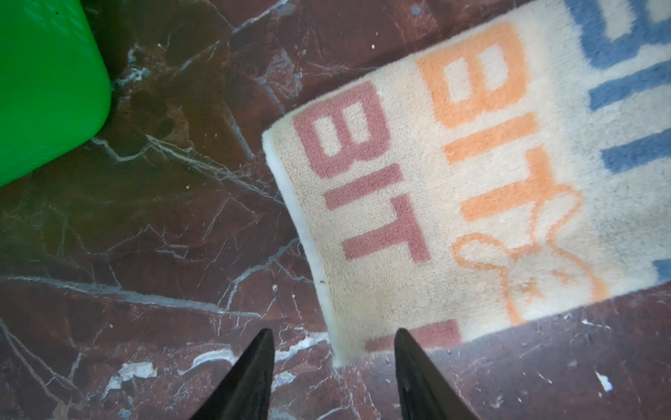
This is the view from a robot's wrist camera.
(1) What movement along the gripper's own three axes takes its tips to the green basket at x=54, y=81 in mm? Answer in a sentence.
Solution: The TCP reaches the green basket after a tool-frame translation of 141 millimeters to the left, 88 millimeters up and 75 millimeters forward.
(2) Along the hand's own axes, what displacement gets it to the cream towel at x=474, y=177 in mm? Answer in a sentence.
Solution: In gripper coordinates, the offset from the fingertips to the cream towel is 72 millimeters to the right, 48 millimeters up and 51 millimeters forward.
